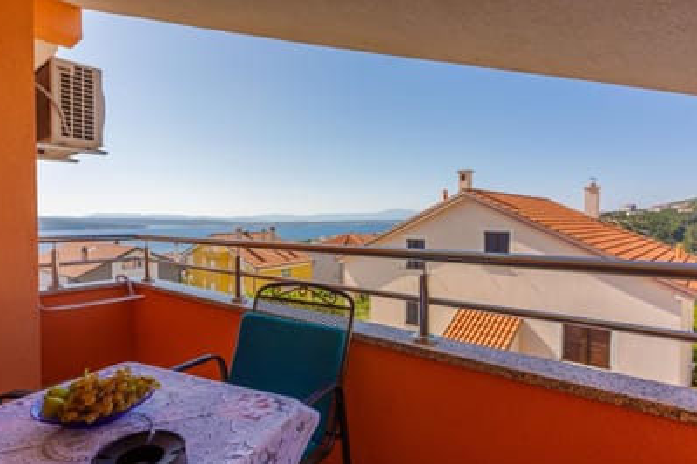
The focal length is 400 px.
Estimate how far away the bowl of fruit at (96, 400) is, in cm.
92.0
